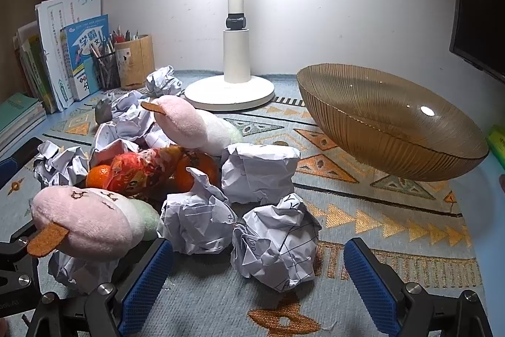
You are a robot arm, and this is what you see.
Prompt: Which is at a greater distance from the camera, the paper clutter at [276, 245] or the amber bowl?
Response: The amber bowl

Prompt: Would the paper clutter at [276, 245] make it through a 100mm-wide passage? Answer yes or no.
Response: Yes

